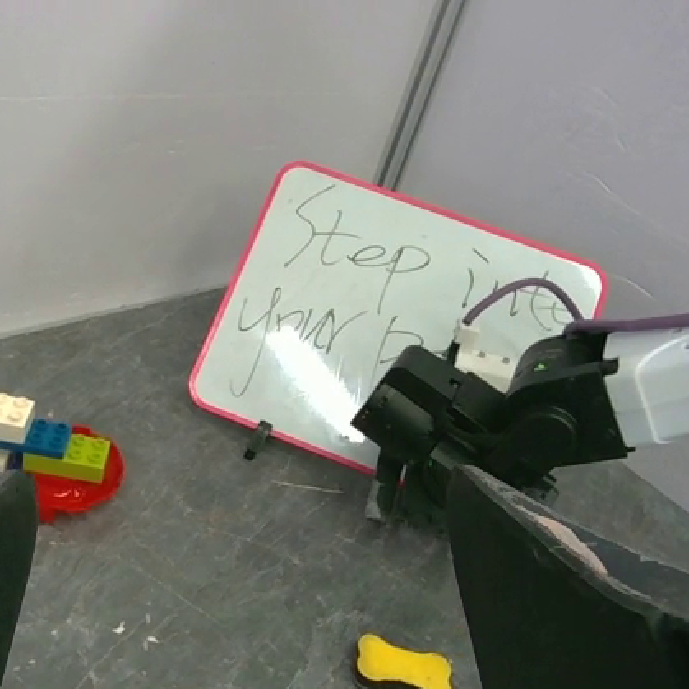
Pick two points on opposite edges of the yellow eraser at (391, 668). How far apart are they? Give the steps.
True size: about 7.2 cm
Edge pixels: (358, 659), (451, 685)
Size in the image = sqrt((451 - 358)^2 + (685 - 659)^2) = 97 px
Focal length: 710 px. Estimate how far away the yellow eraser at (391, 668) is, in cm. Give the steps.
Depth = focal length * true size / size in the image = 710 * 7.2 / 97 = 52.7 cm
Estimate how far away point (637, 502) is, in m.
0.767
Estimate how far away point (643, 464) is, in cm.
81.4
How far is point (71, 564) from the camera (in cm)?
55.1
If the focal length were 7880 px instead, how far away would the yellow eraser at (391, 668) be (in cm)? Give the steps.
Depth = focal length * true size / size in the image = 7880 * 7.2 / 97 = 584.9 cm
